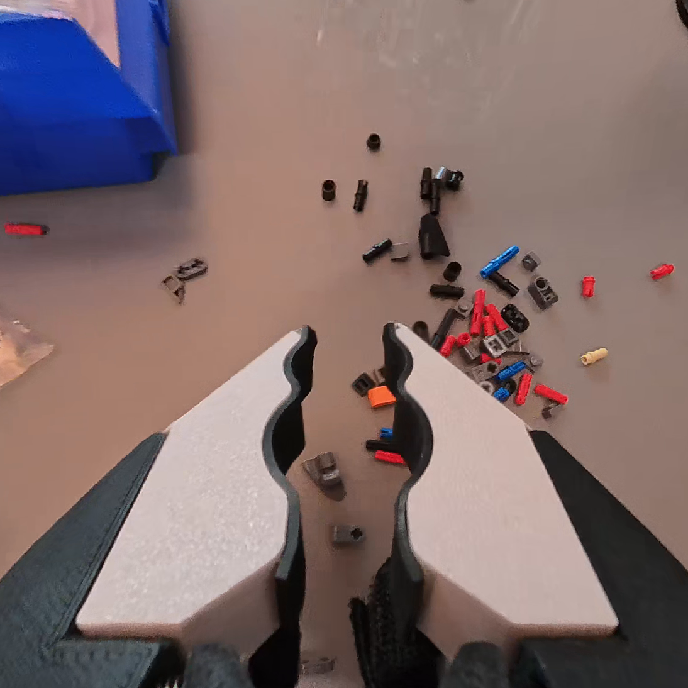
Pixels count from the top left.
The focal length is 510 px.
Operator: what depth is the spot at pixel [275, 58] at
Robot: ~29.6 cm
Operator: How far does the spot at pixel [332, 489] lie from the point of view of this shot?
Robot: ~22.5 cm
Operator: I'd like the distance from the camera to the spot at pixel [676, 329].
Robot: ~26.0 cm
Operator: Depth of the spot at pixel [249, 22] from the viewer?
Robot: ~30.2 cm
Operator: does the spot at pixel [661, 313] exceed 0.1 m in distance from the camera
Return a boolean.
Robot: True
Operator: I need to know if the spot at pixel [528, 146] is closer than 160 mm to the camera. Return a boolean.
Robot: False
